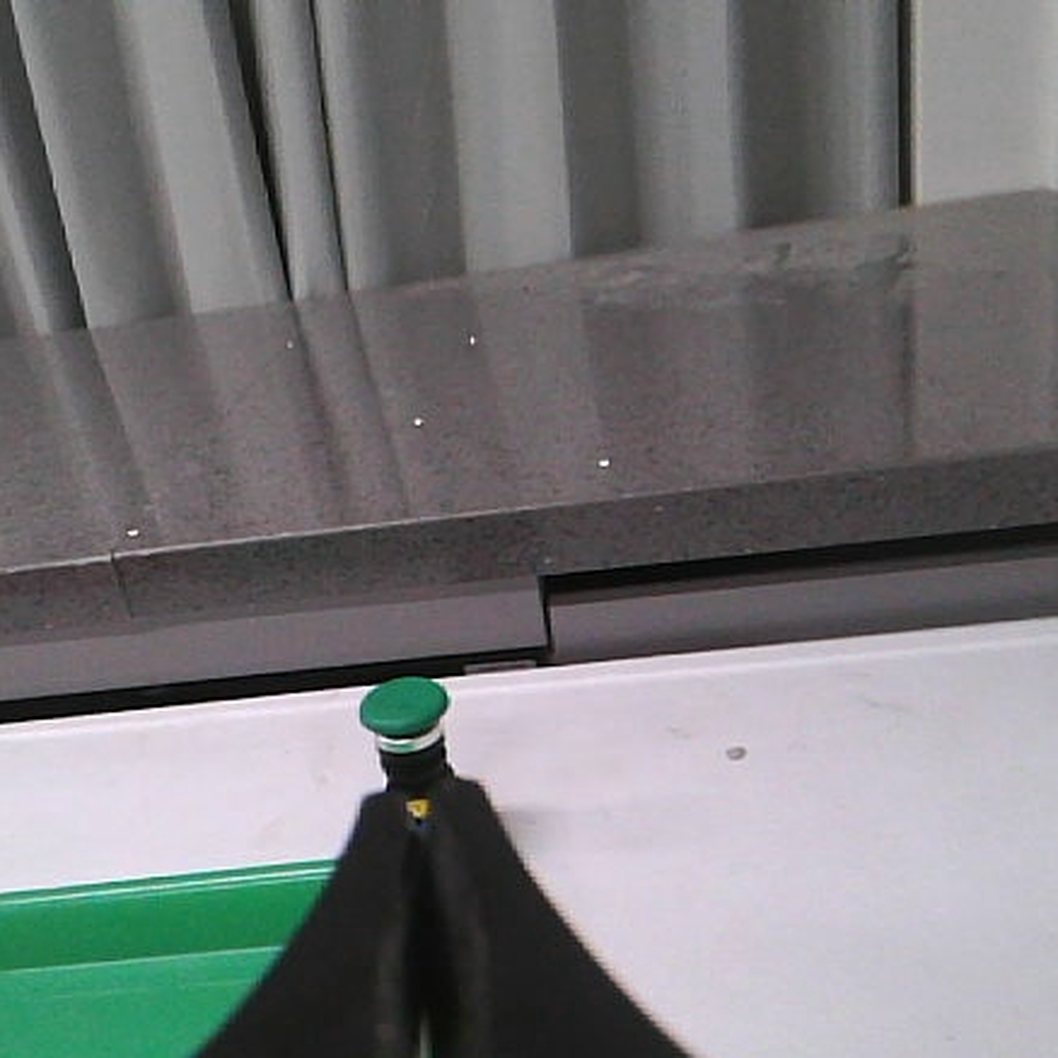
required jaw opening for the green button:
4 centimetres
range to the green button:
48 centimetres
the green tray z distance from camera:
47 centimetres
